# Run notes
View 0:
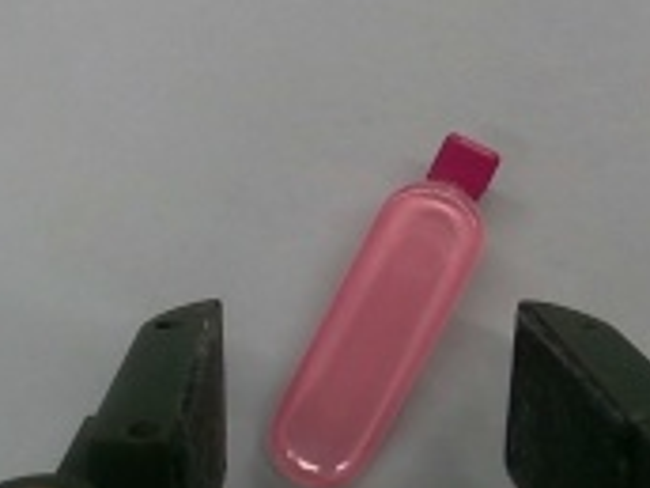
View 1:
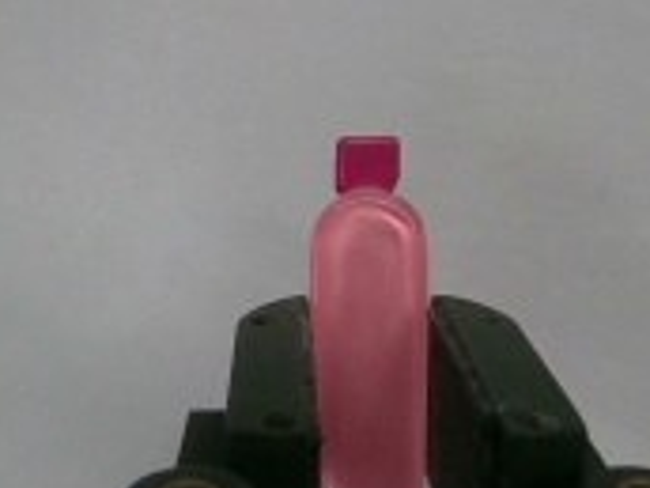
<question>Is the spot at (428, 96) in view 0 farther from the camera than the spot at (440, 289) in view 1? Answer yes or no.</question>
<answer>no</answer>
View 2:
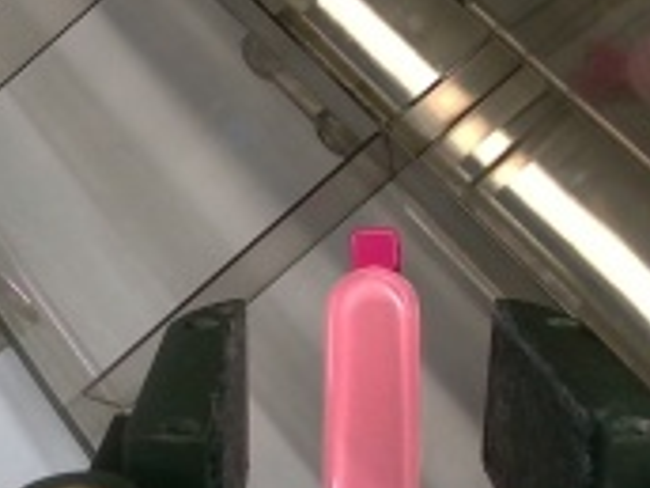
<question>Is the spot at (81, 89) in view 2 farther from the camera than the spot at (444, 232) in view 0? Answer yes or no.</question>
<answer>yes</answer>
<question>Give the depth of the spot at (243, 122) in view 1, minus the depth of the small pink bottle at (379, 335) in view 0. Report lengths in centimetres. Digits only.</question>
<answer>4.4</answer>
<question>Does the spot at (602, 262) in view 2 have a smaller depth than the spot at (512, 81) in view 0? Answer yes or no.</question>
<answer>no</answer>
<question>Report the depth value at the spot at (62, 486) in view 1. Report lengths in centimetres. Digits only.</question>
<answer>14.6</answer>
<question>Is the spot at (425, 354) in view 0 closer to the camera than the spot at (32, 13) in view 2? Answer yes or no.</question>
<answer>yes</answer>
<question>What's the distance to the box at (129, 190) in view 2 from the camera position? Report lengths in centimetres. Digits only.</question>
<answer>19.5</answer>
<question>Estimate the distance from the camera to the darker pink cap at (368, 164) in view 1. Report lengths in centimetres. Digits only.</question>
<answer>9.7</answer>
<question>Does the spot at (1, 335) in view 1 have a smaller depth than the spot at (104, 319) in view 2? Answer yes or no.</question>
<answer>yes</answer>
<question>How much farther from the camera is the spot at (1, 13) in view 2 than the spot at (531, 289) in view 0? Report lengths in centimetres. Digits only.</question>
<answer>10.1</answer>
